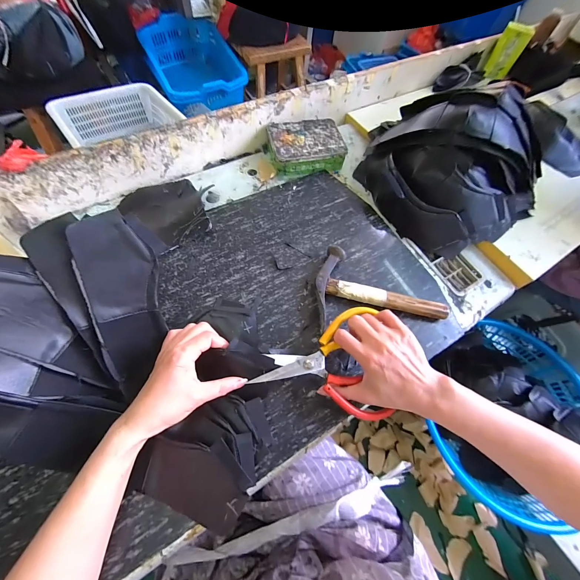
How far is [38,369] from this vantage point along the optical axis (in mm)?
275

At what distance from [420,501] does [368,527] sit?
0.846 m

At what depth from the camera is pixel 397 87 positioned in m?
0.678

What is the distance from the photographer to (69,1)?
1.037 metres

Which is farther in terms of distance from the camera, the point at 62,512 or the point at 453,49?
the point at 453,49

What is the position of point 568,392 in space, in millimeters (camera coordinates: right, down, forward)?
(972, 356, 900)

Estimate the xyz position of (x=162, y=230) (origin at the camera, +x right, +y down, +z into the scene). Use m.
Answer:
(-0.211, -0.097, 0.425)

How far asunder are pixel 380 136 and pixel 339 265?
331 mm

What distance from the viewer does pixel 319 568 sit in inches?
13.33

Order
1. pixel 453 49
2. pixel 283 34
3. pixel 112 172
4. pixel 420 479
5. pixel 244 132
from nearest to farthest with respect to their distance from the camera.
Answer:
pixel 112 172, pixel 244 132, pixel 453 49, pixel 420 479, pixel 283 34

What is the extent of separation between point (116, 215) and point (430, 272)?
488mm

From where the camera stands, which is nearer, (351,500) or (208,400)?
(208,400)

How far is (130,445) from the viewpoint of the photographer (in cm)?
24.3

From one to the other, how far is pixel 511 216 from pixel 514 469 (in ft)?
1.398

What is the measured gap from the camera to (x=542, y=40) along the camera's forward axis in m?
0.799

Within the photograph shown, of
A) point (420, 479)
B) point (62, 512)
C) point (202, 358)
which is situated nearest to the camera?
point (62, 512)

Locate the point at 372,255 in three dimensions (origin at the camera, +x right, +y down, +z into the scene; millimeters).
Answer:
(146, -62, 457)

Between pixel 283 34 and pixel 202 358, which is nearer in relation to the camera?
pixel 202 358

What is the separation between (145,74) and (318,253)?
1789 mm

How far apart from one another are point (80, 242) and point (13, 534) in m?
0.307

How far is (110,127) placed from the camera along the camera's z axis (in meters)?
0.983

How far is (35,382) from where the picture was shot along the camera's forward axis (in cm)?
27.1

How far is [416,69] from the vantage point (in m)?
0.665
